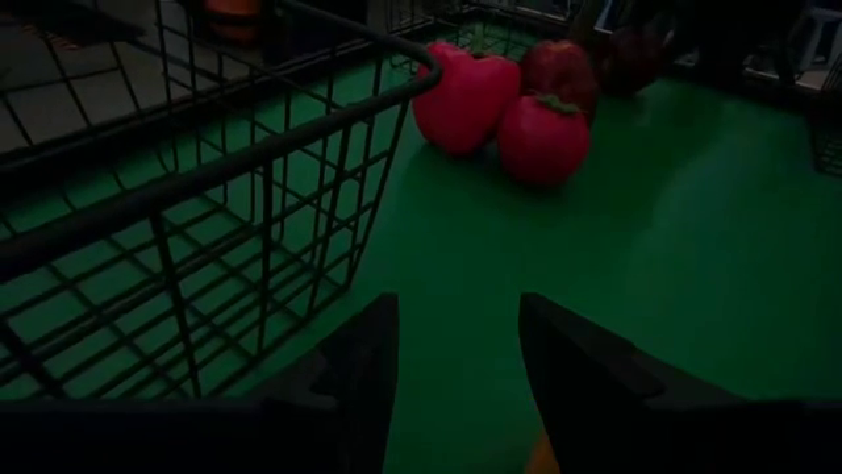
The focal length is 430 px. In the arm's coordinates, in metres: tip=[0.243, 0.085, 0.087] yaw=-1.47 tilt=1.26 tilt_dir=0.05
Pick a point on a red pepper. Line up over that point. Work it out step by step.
Red pepper: pixel (457, 111)
Going straight down, the gripper lands at: (414, 469)
Error right in the image ≈ 0.018 m
Error up in the image ≈ 0.226 m
Image right, in the arm's axes = (cos(yaw), sin(yaw)) = (cos(-1.47), sin(-1.47)) = (0.101, -0.995)
Image up, in the arm's axes = (-sin(yaw), cos(yaw)) = (0.995, 0.101)
Move = error right × image right + error up × image up = 0.018 × (0.101, -0.995) + 0.226 × (0.995, 0.101) = (0.227, 0.005) m
Goal = tip + move = (0.243, 0.085) + (0.227, 0.005) = (0.470, 0.090) m
Distance to move = √(0.227² + 0.005²) = 0.227 m
Lined up before moving (within 0.02 m)? 0.227 ≥ 0.02, so no
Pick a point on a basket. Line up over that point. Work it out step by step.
Basket: pixel (182, 248)
Going straight down, the gripper lands at: (414, 469)
Error right in the image ≈ -0.134 m
Error up in the image ≈ 0.108 m
Image right, in the arm's axes = (cos(yaw), sin(yaw)) = (cos(-1.47), sin(-1.47)) = (0.101, -0.995)
Image up, in the arm's axes = (-sin(yaw), cos(yaw)) = (0.995, 0.101)
Move = error right × image right + error up × image up = -0.134 × (0.101, -0.995) + 0.108 × (0.995, 0.101) = (0.094, 0.144) m
Goal = tip + move = (0.243, 0.085) + (0.094, 0.144) = (0.337, 0.229) m
Distance to move = √(0.094² + 0.144²) = 0.172 m
Lined up before moving (within 0.02 m)? 0.172 ≥ 0.02, so no
